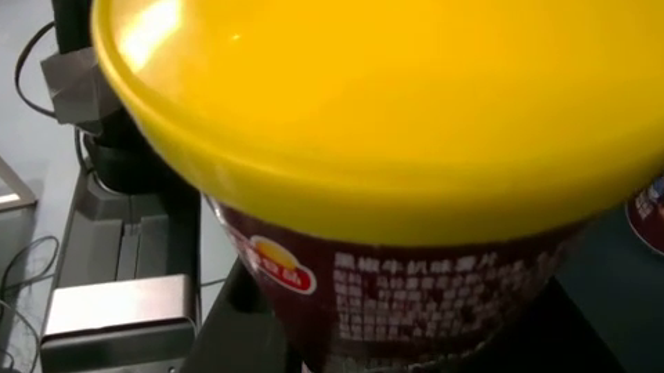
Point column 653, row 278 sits 11.6 in from the camera.
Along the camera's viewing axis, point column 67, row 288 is 18.2 in out.
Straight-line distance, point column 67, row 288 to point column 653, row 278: 20.2 in.
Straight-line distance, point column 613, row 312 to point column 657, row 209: 2.8 in.
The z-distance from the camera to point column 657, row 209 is 10.3 in.
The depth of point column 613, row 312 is 11.1 in.
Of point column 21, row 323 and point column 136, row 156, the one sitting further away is point column 21, row 323.
